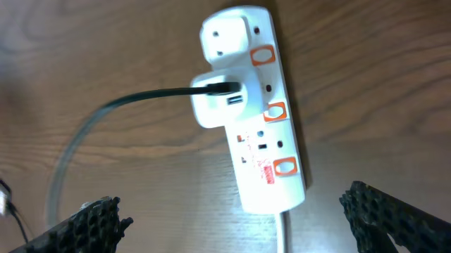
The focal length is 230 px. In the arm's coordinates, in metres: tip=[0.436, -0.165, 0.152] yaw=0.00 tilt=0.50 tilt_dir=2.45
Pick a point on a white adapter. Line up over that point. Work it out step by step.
White adapter: pixel (251, 111)
Going straight down, the gripper lands at: (279, 145)
Offset right in the image ~ -0.020 m
Offset up in the image ~ 0.035 m
Image right, in the arm's axes = (cos(yaw), sin(yaw)) = (cos(0.00), sin(0.00)) = (1.000, 0.000)
Image up, in the arm's axes = (-sin(yaw), cos(yaw)) = (0.000, 1.000)
Move = offset right * image right + offset up * image up = -0.020 * (1.000, 0.000) + 0.035 * (0.000, 1.000) = (-0.020, 0.035) m
Goal = tip + move = (0.436, -0.165) + (-0.020, 0.035) = (0.416, -0.130) m
Distance to move = sqrt((-0.020)**2 + 0.035**2) = 0.040 m
Lined up already (within 0.02 m)? 0.040 >= 0.02, so no
